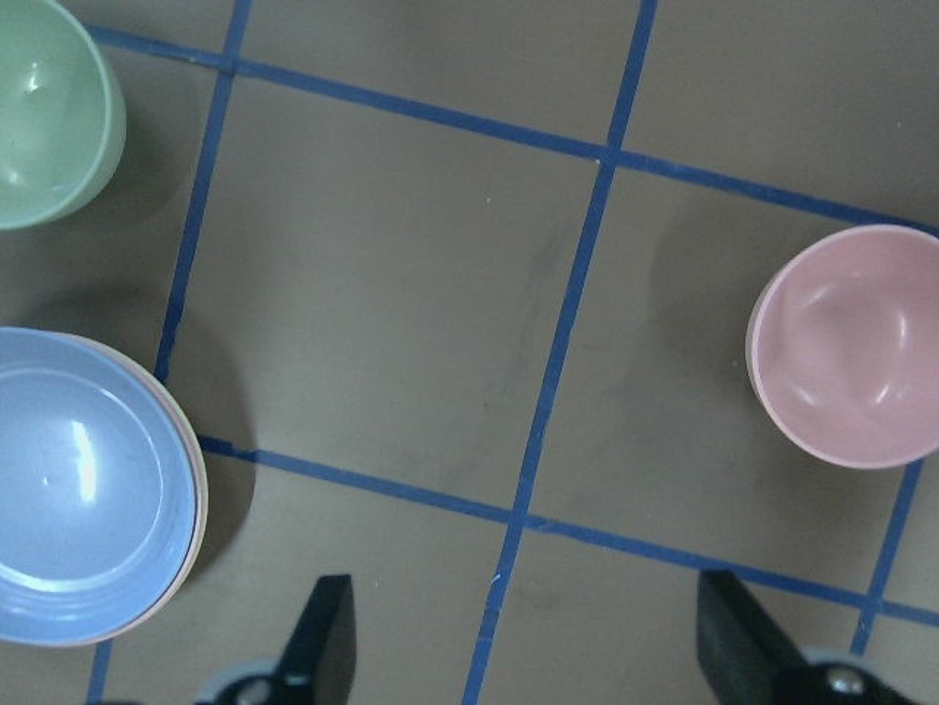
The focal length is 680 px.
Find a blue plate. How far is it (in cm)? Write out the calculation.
Pixel: (96, 469)
Opposite edges: (98, 351), (98, 639)
Size in pixels = 639 - 351 = 288 px
Real size ~ 18.4 cm
Distance from the camera = focal length * real size / size in pixels = 680 * 18.4 / 288 = 43.4 cm
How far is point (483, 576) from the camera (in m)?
0.45
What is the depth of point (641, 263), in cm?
43.0
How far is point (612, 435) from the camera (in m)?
0.44
